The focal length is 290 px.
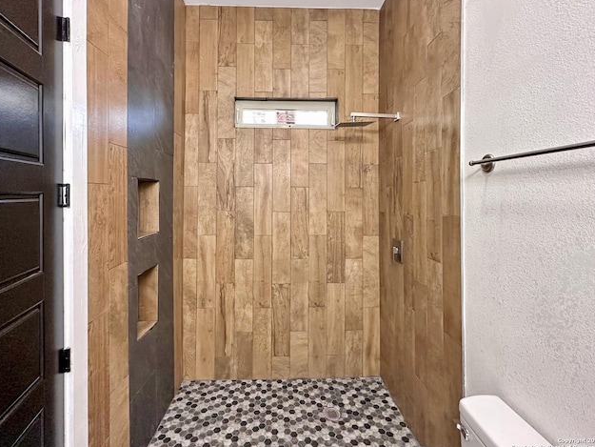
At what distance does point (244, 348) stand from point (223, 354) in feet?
0.52

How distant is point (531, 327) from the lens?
34.2 inches

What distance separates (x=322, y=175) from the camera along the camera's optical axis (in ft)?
7.25

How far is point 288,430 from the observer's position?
66.2 inches

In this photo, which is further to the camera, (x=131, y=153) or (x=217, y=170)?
(x=217, y=170)

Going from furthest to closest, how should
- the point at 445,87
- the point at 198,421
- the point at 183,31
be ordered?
the point at 183,31 → the point at 198,421 → the point at 445,87

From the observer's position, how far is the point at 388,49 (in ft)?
6.58

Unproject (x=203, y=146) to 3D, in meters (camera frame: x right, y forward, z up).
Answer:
(-0.71, 2.17, 0.58)

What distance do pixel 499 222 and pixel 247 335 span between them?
5.98 ft

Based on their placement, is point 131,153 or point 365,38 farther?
point 365,38

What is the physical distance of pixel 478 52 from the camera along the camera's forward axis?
110 cm

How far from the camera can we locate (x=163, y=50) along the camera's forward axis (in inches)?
69.1

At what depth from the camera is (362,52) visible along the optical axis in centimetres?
219

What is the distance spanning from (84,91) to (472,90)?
1492 millimetres

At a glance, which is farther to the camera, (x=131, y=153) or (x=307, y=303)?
(x=307, y=303)

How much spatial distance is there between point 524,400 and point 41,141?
1.74 metres

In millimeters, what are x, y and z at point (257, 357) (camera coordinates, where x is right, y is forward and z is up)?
(-302, 2197, -1016)

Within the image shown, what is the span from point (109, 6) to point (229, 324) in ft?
6.43

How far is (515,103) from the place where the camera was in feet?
3.05

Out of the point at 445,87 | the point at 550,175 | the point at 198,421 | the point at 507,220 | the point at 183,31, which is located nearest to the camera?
the point at 550,175

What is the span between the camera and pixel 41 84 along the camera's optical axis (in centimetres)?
95

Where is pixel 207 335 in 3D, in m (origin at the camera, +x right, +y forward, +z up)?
(-0.68, 2.18, -0.84)

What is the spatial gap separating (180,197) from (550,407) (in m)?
2.13
